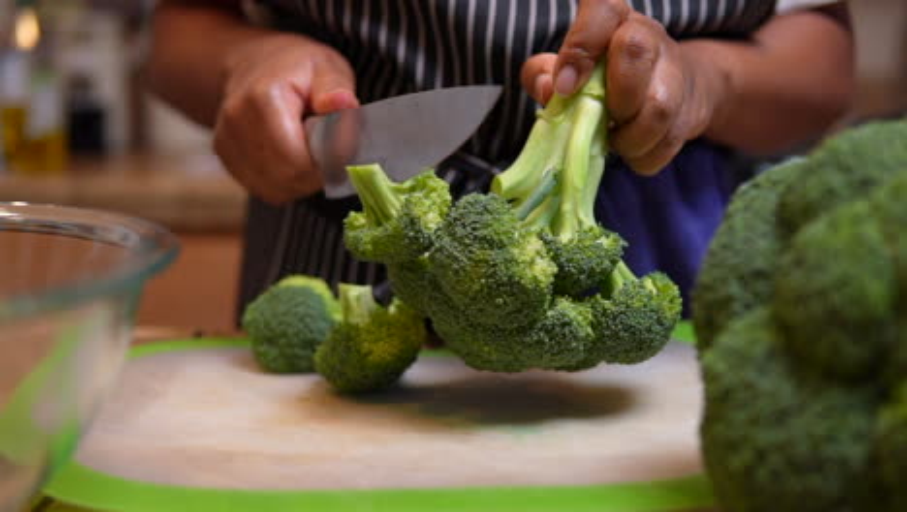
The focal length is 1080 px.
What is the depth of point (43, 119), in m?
2.59
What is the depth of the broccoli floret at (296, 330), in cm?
96.8
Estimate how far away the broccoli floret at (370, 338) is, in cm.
89.3
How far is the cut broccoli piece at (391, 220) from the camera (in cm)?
81.2
